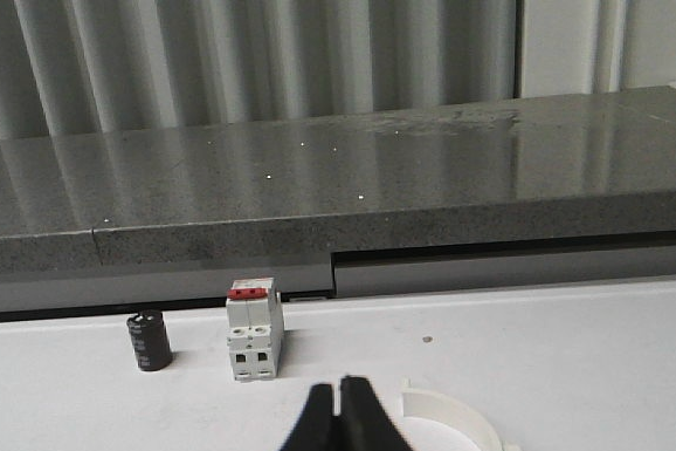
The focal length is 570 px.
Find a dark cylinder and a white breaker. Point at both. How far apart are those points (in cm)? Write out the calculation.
Dark cylinder: at (146, 327), depth ≈ 48.8 cm
White breaker: at (253, 301), depth ≈ 46.5 cm
Offset across the image ≈ 9.6 cm
Depth offset = 48.8 - 46.5 = 2.3 cm
Straight-line distance = √(offset across the image² + depth offset²) = √(9.6² + 2.3²) = 9.9 cm
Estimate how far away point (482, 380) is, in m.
0.454
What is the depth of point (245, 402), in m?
0.453
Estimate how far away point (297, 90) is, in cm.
106.8
